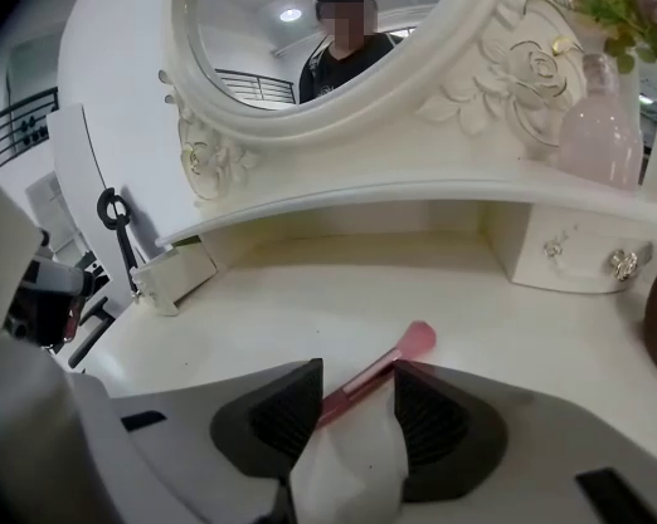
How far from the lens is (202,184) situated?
353 mm

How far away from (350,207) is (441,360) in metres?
0.216

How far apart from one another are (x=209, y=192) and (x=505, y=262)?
1.606 ft

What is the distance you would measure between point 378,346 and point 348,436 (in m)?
0.061

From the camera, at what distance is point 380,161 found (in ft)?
0.682

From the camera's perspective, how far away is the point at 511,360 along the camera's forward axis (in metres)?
0.076

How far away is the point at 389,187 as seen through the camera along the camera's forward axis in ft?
0.385

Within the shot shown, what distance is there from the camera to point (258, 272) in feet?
0.882

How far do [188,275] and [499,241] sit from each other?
410 mm

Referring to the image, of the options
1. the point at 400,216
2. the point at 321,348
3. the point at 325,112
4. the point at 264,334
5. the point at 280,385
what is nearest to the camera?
the point at 280,385

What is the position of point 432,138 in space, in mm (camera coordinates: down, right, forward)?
(-139, 109, 169)

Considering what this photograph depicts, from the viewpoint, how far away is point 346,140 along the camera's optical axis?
0.687ft

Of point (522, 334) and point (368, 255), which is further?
point (368, 255)

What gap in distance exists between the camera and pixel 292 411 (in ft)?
0.221

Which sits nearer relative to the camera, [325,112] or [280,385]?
[280,385]

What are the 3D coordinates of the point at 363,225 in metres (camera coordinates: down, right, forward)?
(-0.053, 0.049, 0.267)

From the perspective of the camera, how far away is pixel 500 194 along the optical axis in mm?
79

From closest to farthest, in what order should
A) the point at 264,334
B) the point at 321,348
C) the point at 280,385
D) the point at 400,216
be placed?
the point at 280,385 < the point at 321,348 < the point at 264,334 < the point at 400,216

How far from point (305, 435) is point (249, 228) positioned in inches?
13.32

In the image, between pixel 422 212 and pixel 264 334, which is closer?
pixel 264 334

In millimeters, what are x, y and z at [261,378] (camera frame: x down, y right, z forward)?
(47, -29, 69)

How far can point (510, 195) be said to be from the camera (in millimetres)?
76

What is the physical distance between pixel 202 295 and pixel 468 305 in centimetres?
33.1
